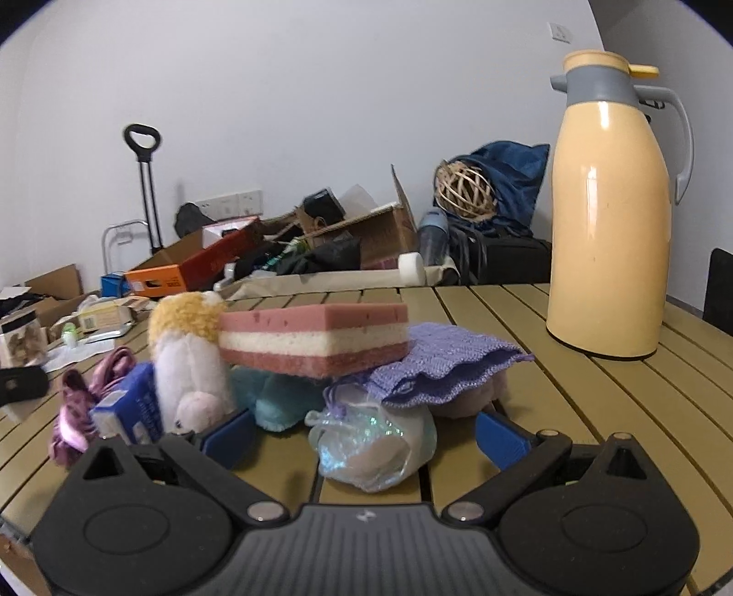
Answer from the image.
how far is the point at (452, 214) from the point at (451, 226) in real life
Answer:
approximately 20.4 cm
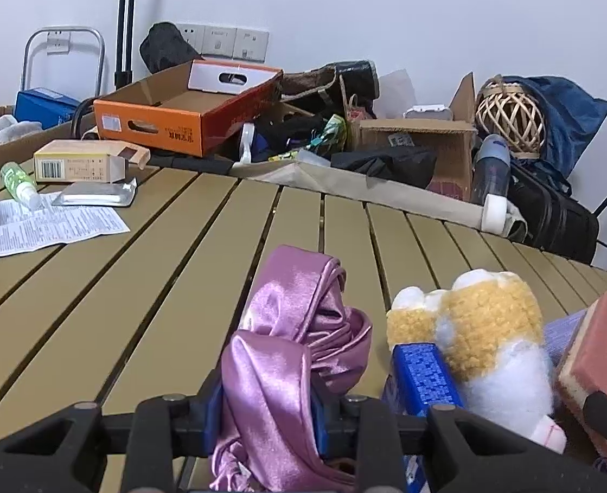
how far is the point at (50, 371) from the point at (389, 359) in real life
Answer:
approximately 23.1 cm
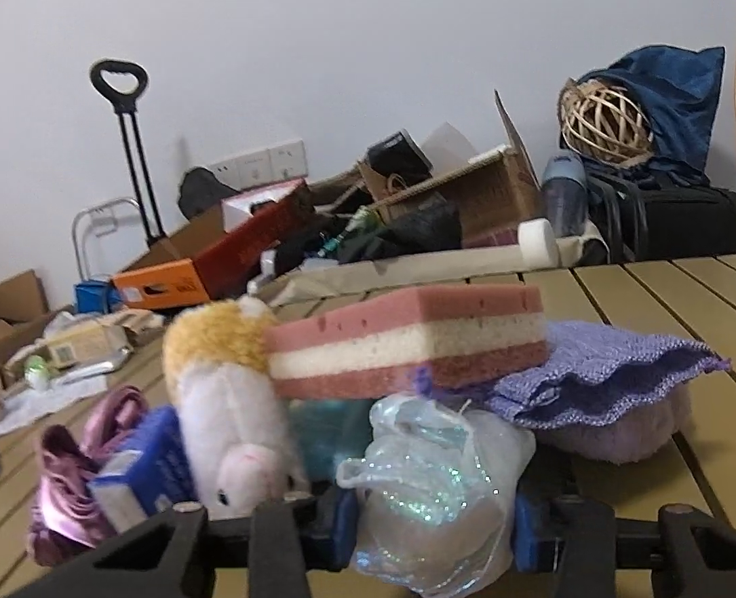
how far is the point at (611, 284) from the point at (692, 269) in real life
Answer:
approximately 10.8 cm
